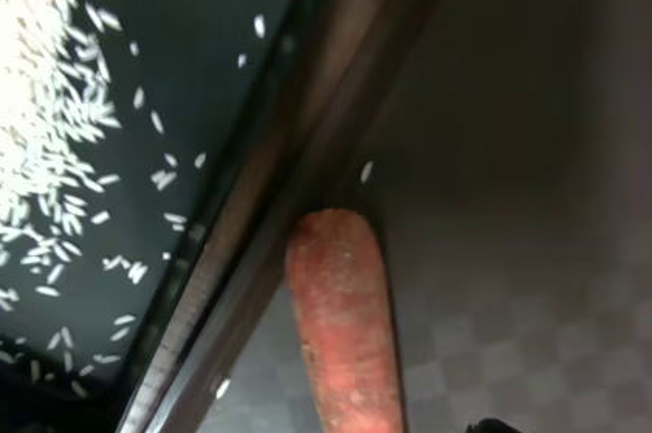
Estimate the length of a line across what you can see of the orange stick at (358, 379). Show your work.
True size ≈ 2.4 cm
Edges: (312, 387), (397, 374)
Size in the image = √((397 − 312)² + (387 − 374)²) = 86 px
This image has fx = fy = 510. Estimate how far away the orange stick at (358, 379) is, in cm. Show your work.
Depth = focal length × true size ÷ size in the image = 510 × 2.4 ÷ 86 = 14.2 cm
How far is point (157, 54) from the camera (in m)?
0.145
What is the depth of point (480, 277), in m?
0.155
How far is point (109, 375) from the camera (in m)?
0.160
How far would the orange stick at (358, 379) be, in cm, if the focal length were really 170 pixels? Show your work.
Depth = focal length × true size ÷ size in the image = 170 × 2.4 ÷ 86 = 4.7 cm
